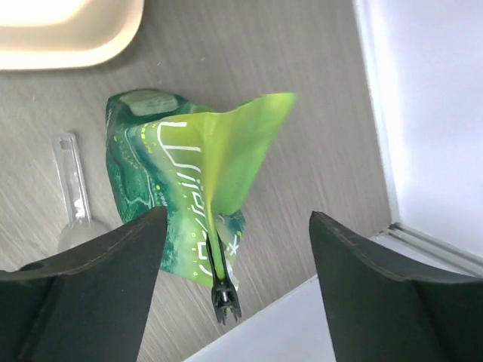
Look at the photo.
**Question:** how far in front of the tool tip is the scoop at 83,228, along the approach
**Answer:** 11 centimetres

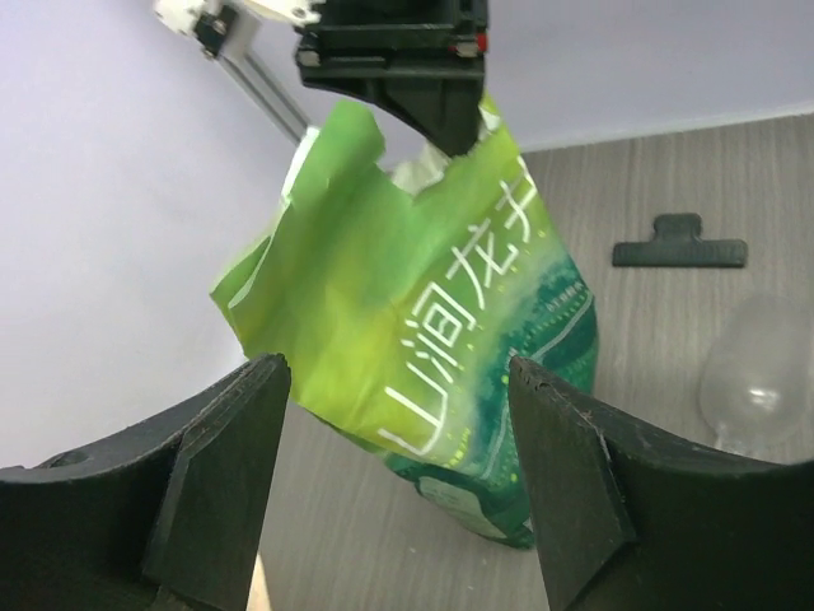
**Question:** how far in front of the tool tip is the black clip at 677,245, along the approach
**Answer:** 23 centimetres

